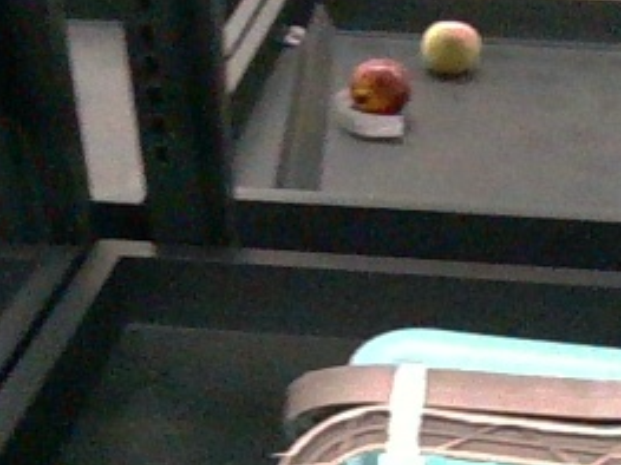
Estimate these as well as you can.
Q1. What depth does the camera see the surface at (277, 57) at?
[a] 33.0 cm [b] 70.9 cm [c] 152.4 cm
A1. c

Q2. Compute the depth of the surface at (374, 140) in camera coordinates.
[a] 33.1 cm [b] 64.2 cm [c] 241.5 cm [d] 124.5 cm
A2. d

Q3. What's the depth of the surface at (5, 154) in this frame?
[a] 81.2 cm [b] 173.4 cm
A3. a

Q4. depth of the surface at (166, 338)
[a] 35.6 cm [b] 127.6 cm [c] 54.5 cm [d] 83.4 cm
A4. d

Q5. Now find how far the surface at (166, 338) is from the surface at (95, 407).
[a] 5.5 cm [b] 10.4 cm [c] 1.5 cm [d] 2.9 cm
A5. b

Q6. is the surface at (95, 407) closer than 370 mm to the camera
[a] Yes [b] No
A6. b

